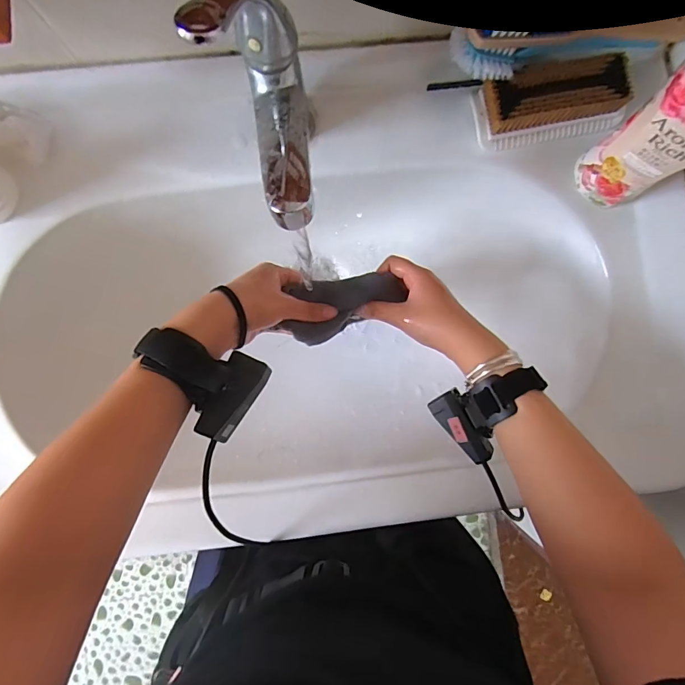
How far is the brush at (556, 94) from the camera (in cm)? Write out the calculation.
Edge pixels: (484, 106), (629, 77)
True size parallel to the image plane ≈ 15.0 cm
Size in pixels = √((629 − 484)² + (106 − 77)²) = 148 px
Focal length ≈ 430 px
Depth = focal length × true size ÷ size in pixels = 430 × 15.0 ÷ 148 = 43.6 cm
